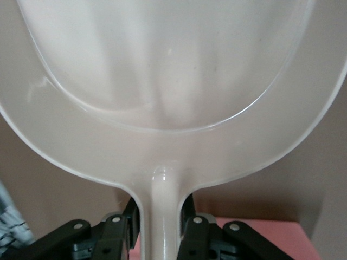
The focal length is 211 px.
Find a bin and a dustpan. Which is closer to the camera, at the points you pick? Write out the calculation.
Bin: at (282, 239), depth ≈ 31.3 cm
Dustpan: at (173, 81), depth ≈ 17.5 cm
Comparison: 17.5 < 31.3
Closer: dustpan
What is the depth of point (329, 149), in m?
0.279
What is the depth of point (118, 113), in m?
0.183
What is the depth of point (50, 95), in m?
0.159
